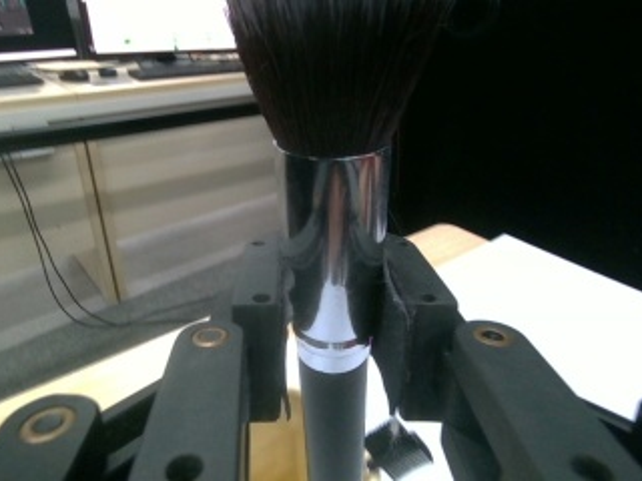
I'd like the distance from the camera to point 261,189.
179.0 cm.
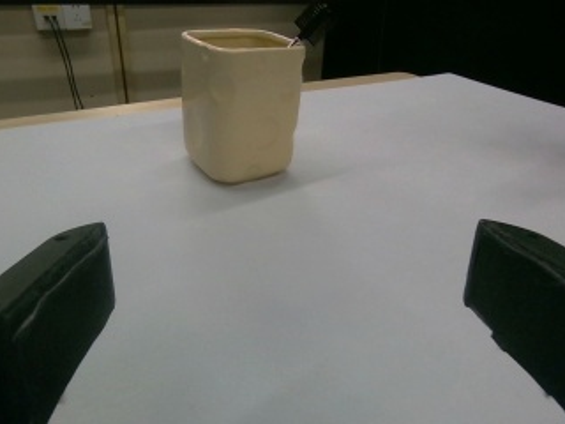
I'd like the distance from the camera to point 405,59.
143.3 cm.
